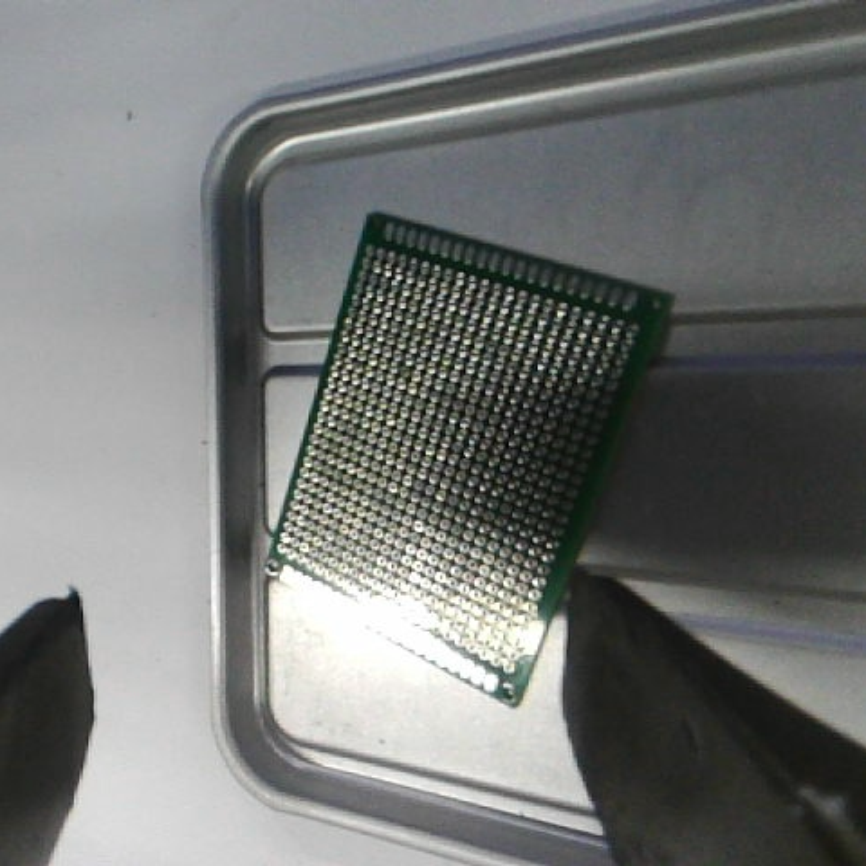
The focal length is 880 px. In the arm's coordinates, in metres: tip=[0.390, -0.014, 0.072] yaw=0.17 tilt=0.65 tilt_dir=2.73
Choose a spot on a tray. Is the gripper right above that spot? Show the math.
Tray: pixel (704, 157)
Spot straight below the gripper: (496, 569)
Gap right in the picture: about 0.037 m
Gap up in the picture: about 0.073 m
Picture right, in the arm's axes = (cos(yaw), sin(yaw)) = (cos(0.17), sin(0.17)) = (0.986, 0.169)
Picture up, in the arm's axes = (-sin(yaw), cos(yaw)) = (-0.169, 0.986)
Move = gap right * picture right + gap up * picture up = 0.037 * (0.986, 0.169) + 0.073 * (-0.169, 0.986) = (0.024, 0.078) m
Target = tip + move = (0.390, -0.014) + (0.024, 0.078) = (0.414, 0.064) m
Distance to move = sqrt(0.024^2 + 0.078^2) = 0.082 m
Lined up (within 0.02 m)? 0.082 >= 0.02, so no
